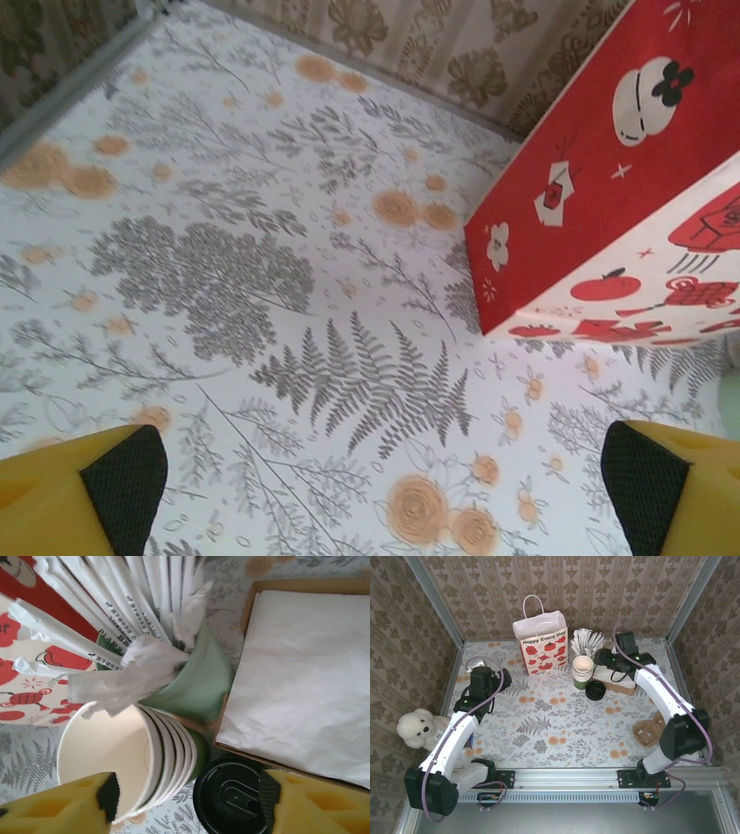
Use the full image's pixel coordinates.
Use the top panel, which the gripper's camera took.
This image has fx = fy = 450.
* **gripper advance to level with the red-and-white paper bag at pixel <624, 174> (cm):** 15.5
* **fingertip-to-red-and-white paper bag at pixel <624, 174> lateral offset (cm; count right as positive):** 12.3
